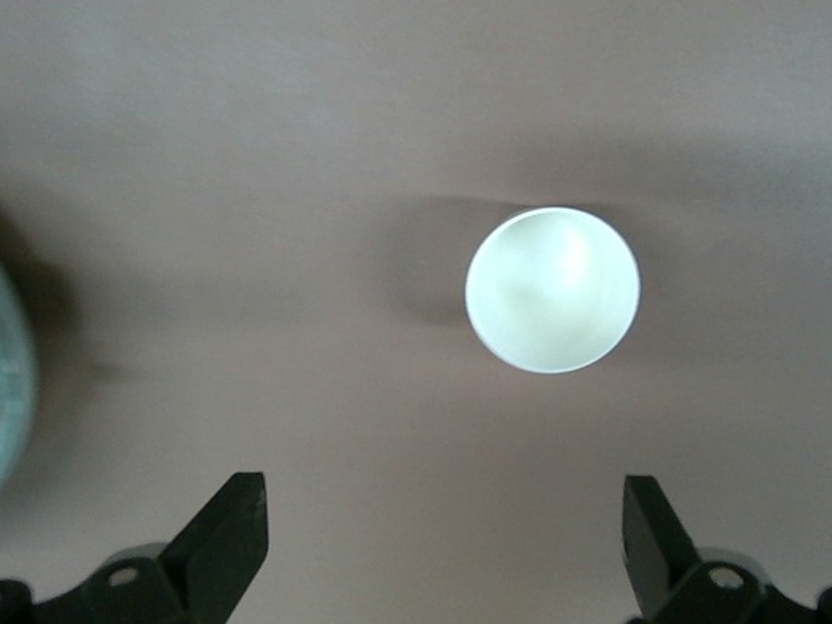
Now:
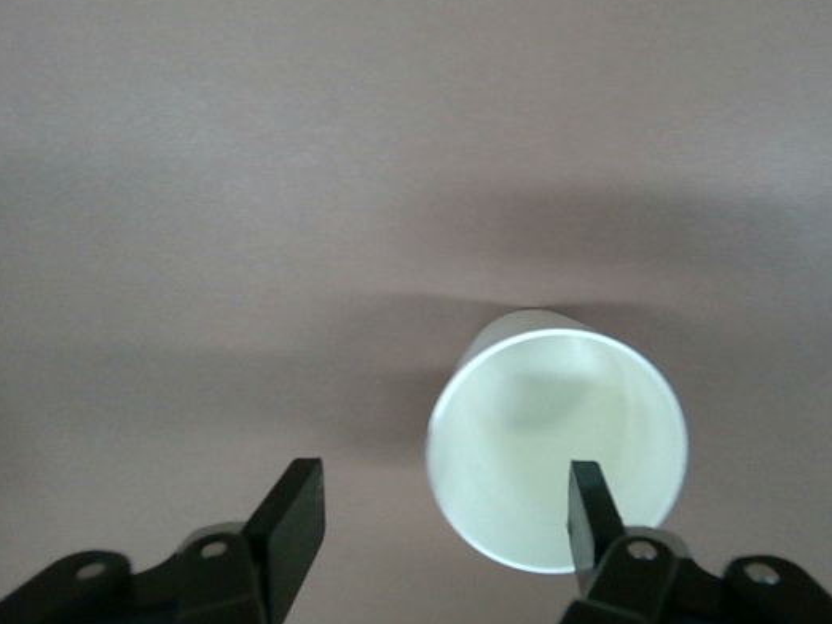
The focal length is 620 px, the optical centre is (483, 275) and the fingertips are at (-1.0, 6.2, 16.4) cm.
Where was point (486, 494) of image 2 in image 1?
[506, 327]
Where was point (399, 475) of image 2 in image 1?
[439, 331]
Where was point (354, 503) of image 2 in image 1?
[404, 352]
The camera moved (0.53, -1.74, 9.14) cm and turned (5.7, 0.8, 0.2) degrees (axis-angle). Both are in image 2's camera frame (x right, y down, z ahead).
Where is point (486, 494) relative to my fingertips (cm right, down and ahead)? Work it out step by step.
In image 1: (506, 327)
Lens distortion: small
Without the rotation = (506, 327) rotated by (-5.7, -0.8, -0.2) degrees = (498, 390)
Parallax in y = 390 - 494 = -104 px
Pixels from centre = 390 - 275 = 115 px
Depth = (focal length × move down - pixels from centre × move ahead) / parallax = (620 × (-1.74) - 115 × 9.14) / (-104) = (-1078.8 - 1051.1) / (-104) = -2129.9 / (-104) = 20.5 cm
Right of the camera = (x - centre x) × depth / focal length = (486 - 483) × 20.5 / 620 = 0.1 cm
Down from the camera = (y - centre y) × depth / focal length = (494 - 275) × 20.5 / 620 = 7.2 cm
From the fingertips = (right, down, depth) - fingertips = (0.1, 7.2, 20.5) - (-1.0, 6.2, 16.4) = (1.1, 1.0, 4.1) cm
Between the fingers? no
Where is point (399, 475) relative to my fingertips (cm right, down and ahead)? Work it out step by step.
In image 1: (439, 331)
Lens distortion: small
Without the rotation = (439, 331) rotated by (-5.7, -0.8, -0.2) degrees = (430, 394)
Parallax in y = 394 - 475 = -81 px
Pixels from centre = 394 - 275 = 119 px
Depth = (focal length × move down - pixels from centre × move ahead) / parallax = (620 × (-1.74) - 119 × 9.14) / (-81) = (-1078.8 - 1087.66) / (-81) = -2166.46 / (-81) = 26.7 cm
Right of the camera = (x - centre x) × depth / focal length = (399 - 483) × 26.7 / 620 = -3.6 cm
Down from the camera = (y - centre y) × depth / focal length = (475 - 275) × 26.7 / 620 = 8.6 cm
From the fingertips = (right, down, depth) - fingertips = (-3.6, 8.6, 26.7) - (-1.0, 6.2, 16.4) = (-2.6, 2.4, 10.3) cm
Between the fingers? no
